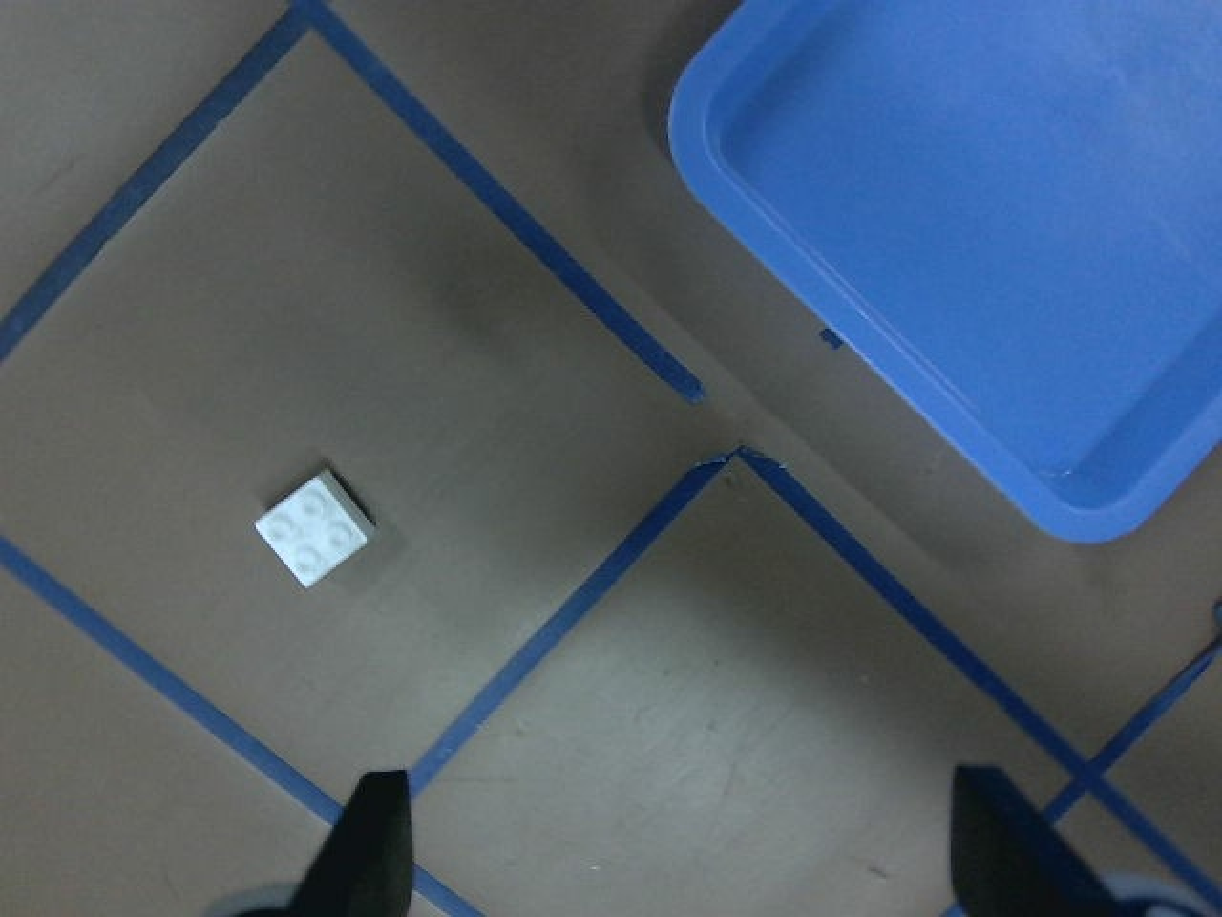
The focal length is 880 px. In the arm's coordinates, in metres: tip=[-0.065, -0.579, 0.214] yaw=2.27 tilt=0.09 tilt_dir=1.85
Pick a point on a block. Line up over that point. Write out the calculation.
Block: at (316, 526)
Going straight down, the gripper lands at: (602, 525)
Error right in the picture ~ -0.117 m
Error up in the picture ~ 0.004 m
Picture right, in the arm's axes = (cos(yaw), sin(yaw)) = (cos(2.27), sin(2.27)) = (-0.644, 0.765)
Picture up, in the arm's axes = (-sin(yaw), cos(yaw)) = (-0.765, -0.644)
Move = error right * picture right + error up * picture up = -0.117 * (-0.644, 0.765) + 0.004 * (-0.765, -0.644) = (0.072, -0.092) m
Target = tip + move = (-0.065, -0.579) + (0.072, -0.092) = (0.007, -0.671) m
Length of the move = sqrt(0.072**2 + (-0.092)**2) = 0.117 m
Lined up to begin with (within 0.02 m)? 0.117 >= 0.02, so no
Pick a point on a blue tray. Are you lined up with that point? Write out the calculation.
Blue tray: at (978, 180)
Going straight down, the gripper lands at: (602, 525)
Error right in the picture ~ 0.159 m
Error up in the picture ~ 0.142 m
Picture right, in the arm's axes = (cos(yaw), sin(yaw)) = (cos(2.27), sin(2.27)) = (-0.644, 0.765)
Picture up, in the arm's axes = (-sin(yaw), cos(yaw)) = (-0.765, -0.644)
Move = error right * picture right + error up * picture up = 0.159 * (-0.644, 0.765) + 0.142 * (-0.765, -0.644) = (-0.211, 0.030) m
Target = tip + move = (-0.065, -0.579) + (-0.211, 0.030) = (-0.276, -0.549) m
Length of the move = sqrt((-0.211)**2 + 0.030**2) = 0.213 m
Lined up (within 0.02 m)? 0.213 >= 0.02, so no
